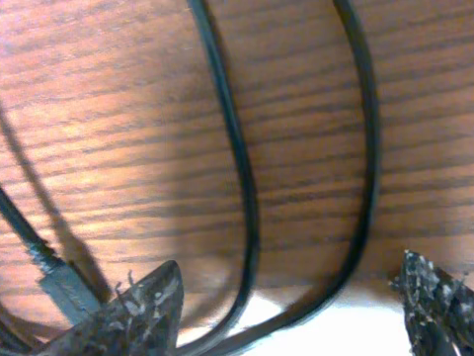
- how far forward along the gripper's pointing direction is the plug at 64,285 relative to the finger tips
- 12 mm.
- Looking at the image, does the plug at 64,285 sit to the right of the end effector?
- No.
